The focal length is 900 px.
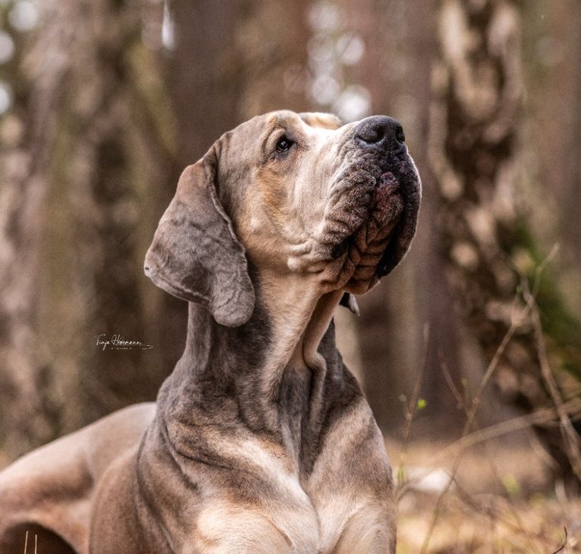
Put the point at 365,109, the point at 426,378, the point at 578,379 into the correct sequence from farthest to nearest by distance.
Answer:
1. the point at 365,109
2. the point at 426,378
3. the point at 578,379

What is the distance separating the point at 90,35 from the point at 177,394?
5753 mm

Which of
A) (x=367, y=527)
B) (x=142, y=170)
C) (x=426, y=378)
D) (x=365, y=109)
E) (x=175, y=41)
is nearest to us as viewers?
(x=367, y=527)

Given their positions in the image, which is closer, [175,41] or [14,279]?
[14,279]

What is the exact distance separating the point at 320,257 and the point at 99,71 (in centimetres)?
555

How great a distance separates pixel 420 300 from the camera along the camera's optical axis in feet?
44.1

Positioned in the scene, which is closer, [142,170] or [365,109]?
[142,170]

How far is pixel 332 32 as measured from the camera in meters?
19.0

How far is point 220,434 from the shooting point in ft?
11.9

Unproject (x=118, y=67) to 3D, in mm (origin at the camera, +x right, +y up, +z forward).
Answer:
(-1652, 2008, 8680)

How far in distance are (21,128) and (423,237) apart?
7060 mm

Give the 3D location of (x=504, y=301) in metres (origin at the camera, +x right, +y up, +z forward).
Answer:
(1.44, -0.17, 6.09)

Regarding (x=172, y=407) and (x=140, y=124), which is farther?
(x=140, y=124)

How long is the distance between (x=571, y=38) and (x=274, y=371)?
15.1 meters

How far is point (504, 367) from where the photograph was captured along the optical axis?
6145mm

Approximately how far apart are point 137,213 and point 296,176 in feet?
15.5

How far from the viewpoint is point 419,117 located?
40.8ft

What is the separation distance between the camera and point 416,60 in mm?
12938

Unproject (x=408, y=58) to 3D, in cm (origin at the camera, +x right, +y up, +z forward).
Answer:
(175, 326, 1348)

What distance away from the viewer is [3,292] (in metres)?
8.84

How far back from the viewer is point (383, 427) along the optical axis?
12.8m

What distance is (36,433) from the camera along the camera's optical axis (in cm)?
802

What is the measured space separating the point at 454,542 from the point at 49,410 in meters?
4.16
